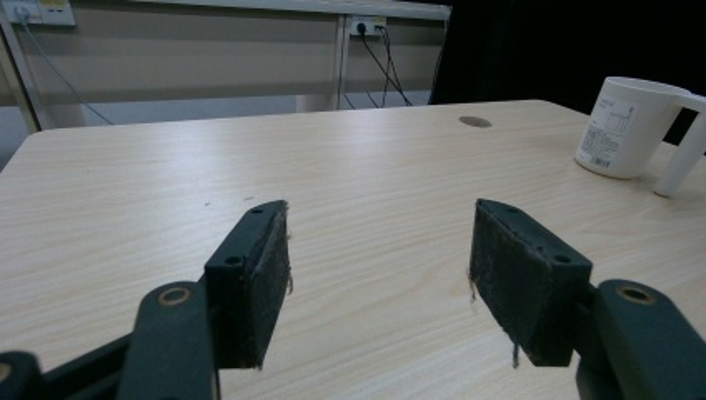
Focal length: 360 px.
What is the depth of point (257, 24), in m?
1.413
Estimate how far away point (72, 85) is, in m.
1.259
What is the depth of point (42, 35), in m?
1.157
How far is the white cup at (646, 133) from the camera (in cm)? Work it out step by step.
Actual span ≈ 10.4 cm
Edge pixels: (631, 177), (664, 84)
Span in pixels = √((664 - 631)² + (177 - 84)²) = 99 px
Distance from the camera = focal length · actual span / span in pixels = 360 · 10.4 / 99 = 37.8 cm
